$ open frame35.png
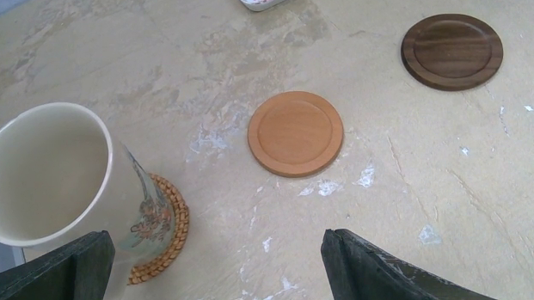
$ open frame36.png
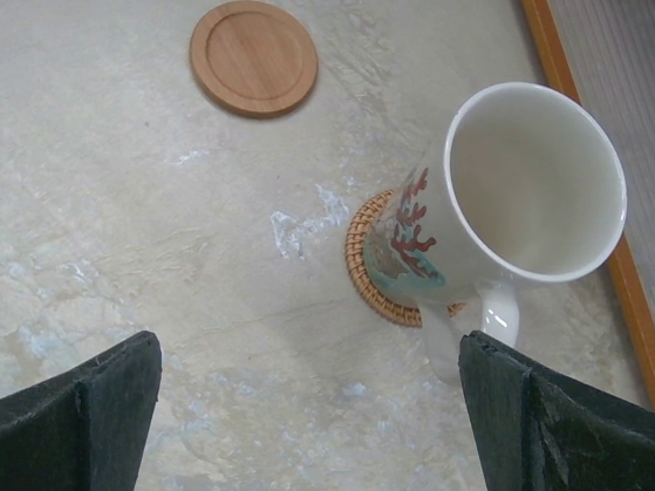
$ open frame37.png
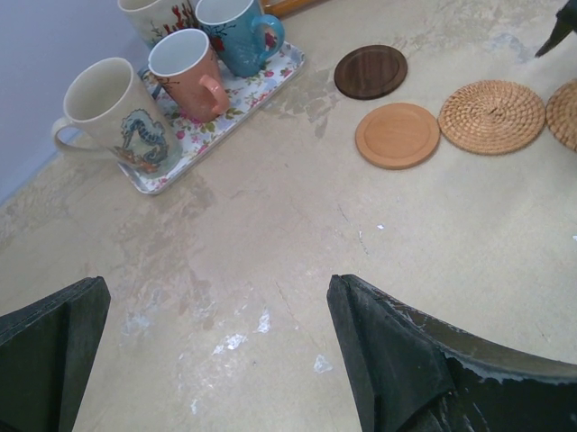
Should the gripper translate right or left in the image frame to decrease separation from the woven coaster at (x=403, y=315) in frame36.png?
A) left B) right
B
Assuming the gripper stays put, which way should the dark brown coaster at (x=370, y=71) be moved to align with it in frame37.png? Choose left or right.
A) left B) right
A
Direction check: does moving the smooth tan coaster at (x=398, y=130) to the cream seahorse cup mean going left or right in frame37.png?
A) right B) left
B
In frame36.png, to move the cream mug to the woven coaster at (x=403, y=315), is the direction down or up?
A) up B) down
B
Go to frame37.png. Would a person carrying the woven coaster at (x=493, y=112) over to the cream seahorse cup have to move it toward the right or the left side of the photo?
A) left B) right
A
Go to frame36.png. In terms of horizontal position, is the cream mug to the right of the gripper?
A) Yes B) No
A
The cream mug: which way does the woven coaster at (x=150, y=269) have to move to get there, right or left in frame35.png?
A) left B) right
A
